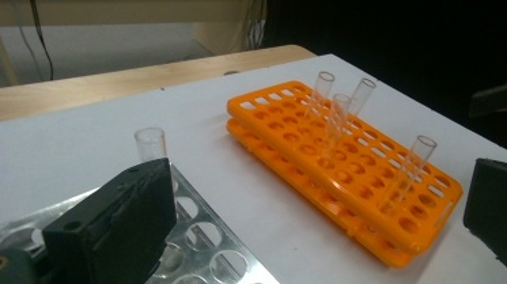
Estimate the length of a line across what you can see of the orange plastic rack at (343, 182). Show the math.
Physical size ≈ 24.2 cm
Edge pixels: (229, 99), (438, 233)
Size in pixels = √((438 − 229)² + (233 − 99)²) = 248 px
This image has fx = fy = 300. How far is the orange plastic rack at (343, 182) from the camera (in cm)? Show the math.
Distance from the camera = focal length × physical size / size in pixels = 300 × 24.2 / 248 = 29.3 cm
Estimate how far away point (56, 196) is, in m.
0.24
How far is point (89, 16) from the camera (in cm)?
127.0
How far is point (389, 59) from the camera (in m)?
1.18
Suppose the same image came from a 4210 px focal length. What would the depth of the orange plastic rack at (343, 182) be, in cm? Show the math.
Distance from the camera = focal length × physical size / size in pixels = 4210 × 24.2 / 248 = 410.8 cm
